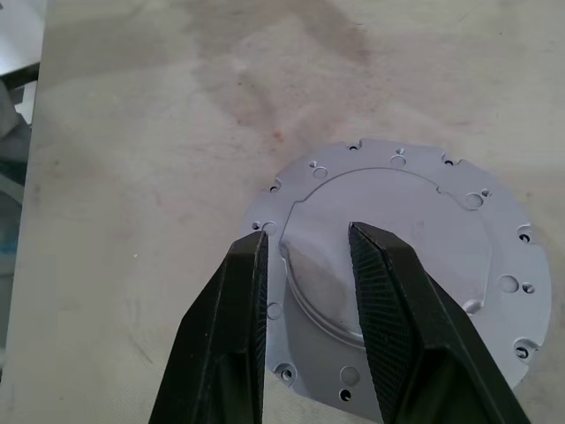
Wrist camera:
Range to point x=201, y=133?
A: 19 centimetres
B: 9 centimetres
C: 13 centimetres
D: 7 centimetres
A
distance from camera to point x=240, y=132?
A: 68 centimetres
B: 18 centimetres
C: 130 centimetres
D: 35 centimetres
B
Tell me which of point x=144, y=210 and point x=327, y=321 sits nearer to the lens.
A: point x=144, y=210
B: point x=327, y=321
B
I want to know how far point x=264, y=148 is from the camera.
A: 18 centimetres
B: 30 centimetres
A
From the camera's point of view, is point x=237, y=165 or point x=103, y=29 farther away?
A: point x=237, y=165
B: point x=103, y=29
B
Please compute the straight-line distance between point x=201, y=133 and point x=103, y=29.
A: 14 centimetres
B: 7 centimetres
A
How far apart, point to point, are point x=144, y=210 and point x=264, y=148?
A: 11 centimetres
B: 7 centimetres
B
